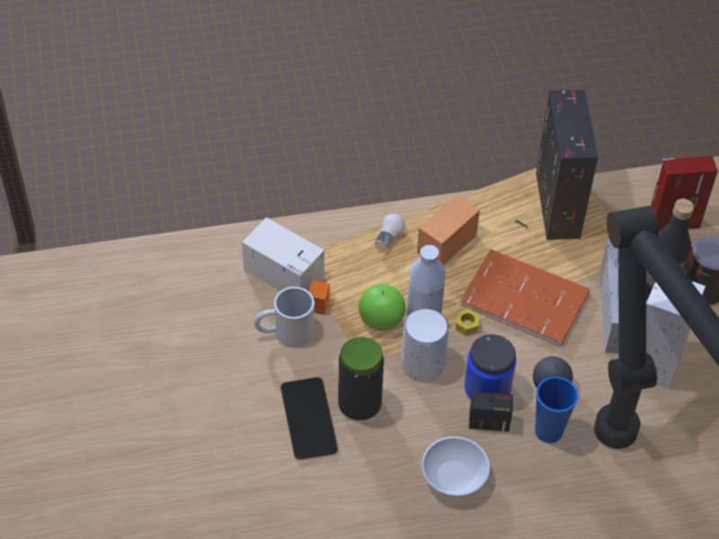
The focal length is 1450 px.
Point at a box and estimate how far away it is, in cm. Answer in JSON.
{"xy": [449, 228], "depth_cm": 252.8}
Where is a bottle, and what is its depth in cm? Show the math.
Pixel: (426, 282)
Opposite edges: (409, 279), (444, 282)
Span in the image = sqrt((444 - 409)^2 + (282 - 279)^2) = 35 px
Physical span ≈ 5.8 cm
Distance from the camera = focal length * physical span / span in the image = 1450 * 5.8 / 35 = 240.3 cm
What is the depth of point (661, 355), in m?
2.356
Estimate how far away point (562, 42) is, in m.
4.277
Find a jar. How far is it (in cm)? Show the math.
Pixel: (360, 378)
Opposite edges: (338, 378), (382, 378)
Span in the image = 382 - 338 = 44 px
Physical span ≈ 7.0 cm
Distance from the camera = focal length * physical span / span in the image = 1450 * 7.0 / 44 = 230.7 cm
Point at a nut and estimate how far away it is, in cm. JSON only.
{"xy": [467, 316], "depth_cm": 248.6}
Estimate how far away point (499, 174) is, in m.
3.947
